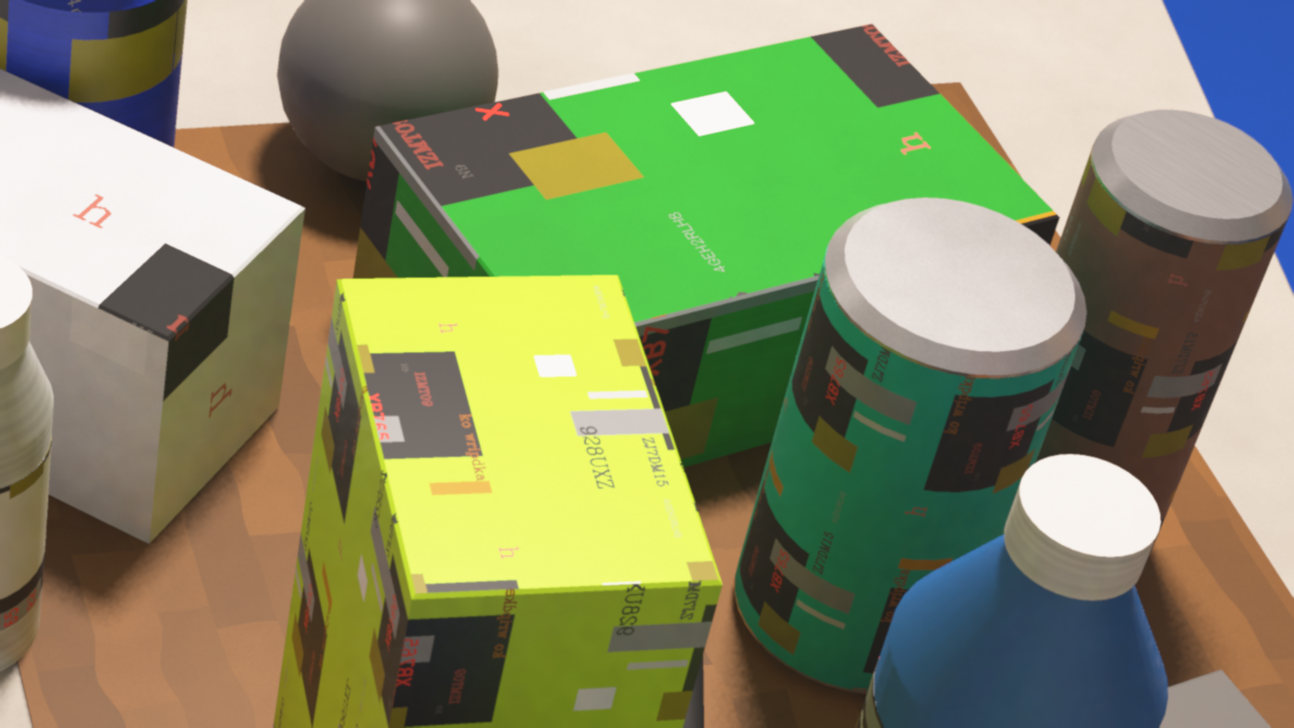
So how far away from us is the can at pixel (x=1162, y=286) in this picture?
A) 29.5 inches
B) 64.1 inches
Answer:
A
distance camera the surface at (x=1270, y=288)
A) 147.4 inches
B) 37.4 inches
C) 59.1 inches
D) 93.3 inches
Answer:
B
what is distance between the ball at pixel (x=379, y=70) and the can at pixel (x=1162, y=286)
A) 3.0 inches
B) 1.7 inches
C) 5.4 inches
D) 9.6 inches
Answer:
D
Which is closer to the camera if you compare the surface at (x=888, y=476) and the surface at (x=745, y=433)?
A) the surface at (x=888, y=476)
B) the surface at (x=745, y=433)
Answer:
A
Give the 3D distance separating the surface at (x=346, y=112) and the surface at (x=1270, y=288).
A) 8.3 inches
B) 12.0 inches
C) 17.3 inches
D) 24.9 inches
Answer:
B
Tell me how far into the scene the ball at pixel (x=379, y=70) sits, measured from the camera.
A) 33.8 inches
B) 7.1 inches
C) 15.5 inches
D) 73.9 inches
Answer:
A
